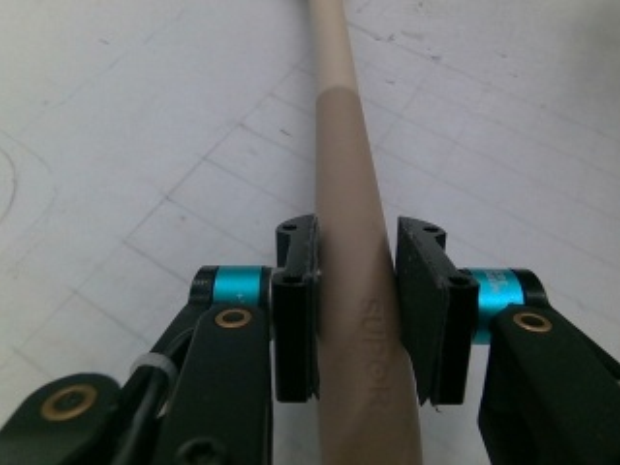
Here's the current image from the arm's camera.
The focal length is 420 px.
Which of pixel (55, 72) and pixel (411, 433) is the camera farther from?

pixel (55, 72)

Estimate, in the real 3D scene, the distance from pixel (314, 117) to pixel (553, 254). Answer in cm. Leave out the unit.

9.6

In this picture, how far from the camera is pixel (314, 117)? Answer in cm. Leave out the unit.

15.9

Is the camera more than 10 centimetres away from pixel (64, 121)?

Yes

Let me know the depth of pixel (553, 254). Answer in cm. Leave out the unit.

13.6

Let me know the depth of pixel (107, 159). Answer in cm. Leave out the unit.

14.3

I want to know how far pixel (12, 76) is from the camera. Answer in cm. Leave out the unit.

15.9

What's the spatial distance between pixel (12, 76) and pixel (411, 433)? Answer in cm. Leave out the unit.

18.2

